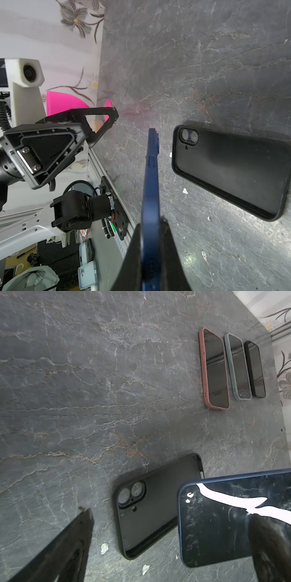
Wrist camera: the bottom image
[request] Robot, is the phone located at (229,517) under 5 centimeters from your finger tips?
[reply] no
[request] How far would my fingertips travel in a straight line to get to the case located at (149,503)? Tell me briefly.
[reply] roughly 14.1 centimeters
